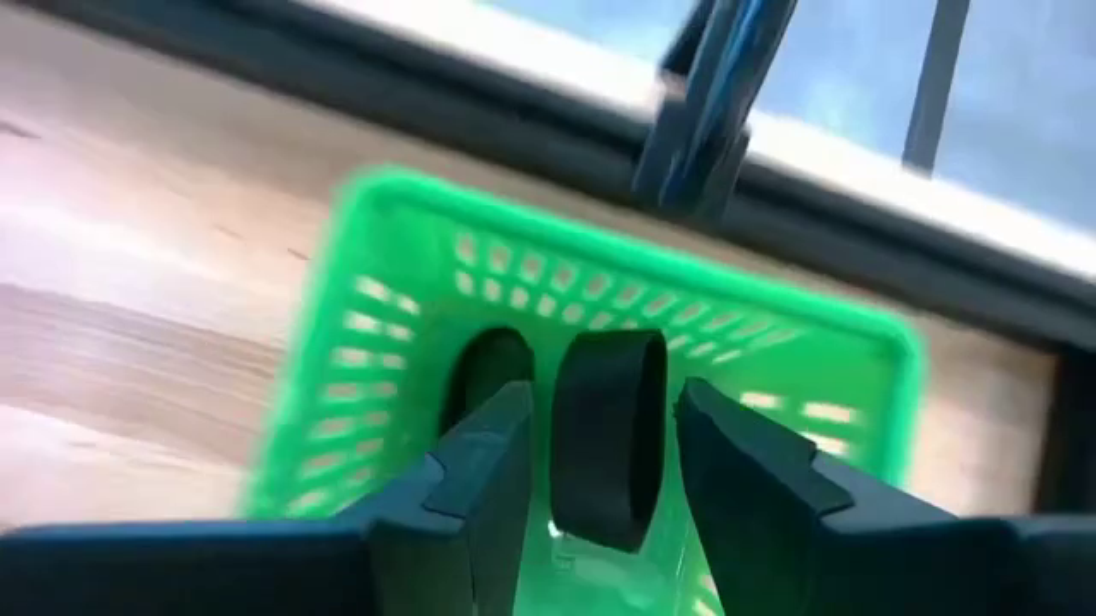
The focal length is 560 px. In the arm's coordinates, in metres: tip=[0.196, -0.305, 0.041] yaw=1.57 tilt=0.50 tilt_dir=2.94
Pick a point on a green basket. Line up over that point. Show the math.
Green basket: pixel (451, 264)
Going straight down, the gripper lands at: (611, 404)
Gap right in the image ≈ -0.033 m
Gap up in the image ≈ 0.030 m
Image right, in the arm's axes = (cos(yaw), sin(yaw)) = (cos(1.57), sin(1.57)) = (0.001, 1.000)
Image up, in the arm's axes = (-sin(yaw), cos(yaw)) = (-1.000, 0.001)
Move = gap right × image right + gap up × image up = -0.033 × (0.001, 1.000) + 0.030 × (-1.000, 0.001) = (-0.030, -0.033) m
Goal = tip + move = (0.196, -0.305) + (-0.030, -0.033) = (0.166, -0.338) m
Distance to move = √((-0.030)² + (-0.033)²) = 0.045 m
Lined up before the move (within 0.02 m)? 0.045 ≥ 0.02, so no
